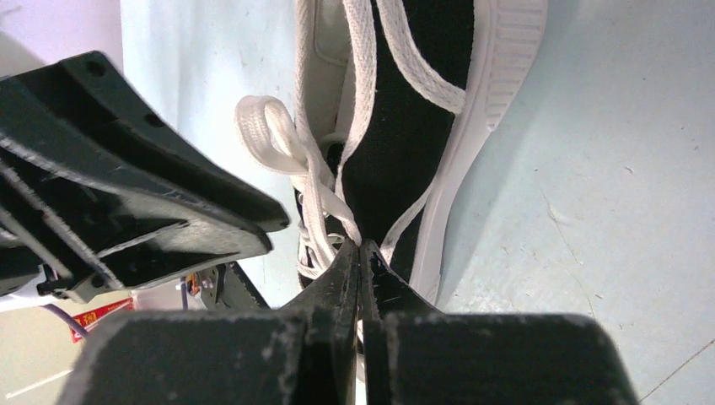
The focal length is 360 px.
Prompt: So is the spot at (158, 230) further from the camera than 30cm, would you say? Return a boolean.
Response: false

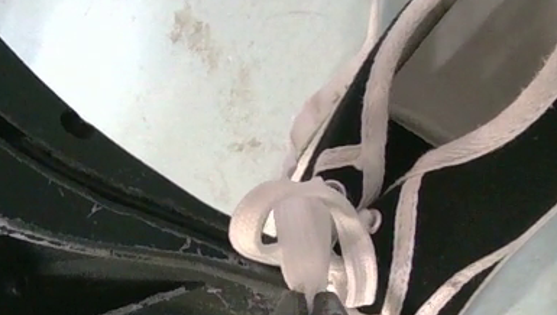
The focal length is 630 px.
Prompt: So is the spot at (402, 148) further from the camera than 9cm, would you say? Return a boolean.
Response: true

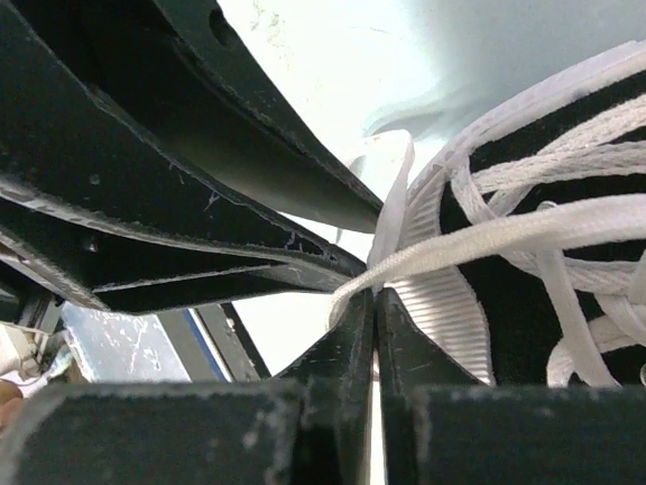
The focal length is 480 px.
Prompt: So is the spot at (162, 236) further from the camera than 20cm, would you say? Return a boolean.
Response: false

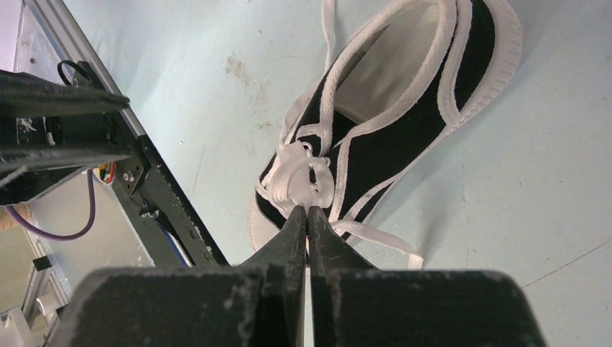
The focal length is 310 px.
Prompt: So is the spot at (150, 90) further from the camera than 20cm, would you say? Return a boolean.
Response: true

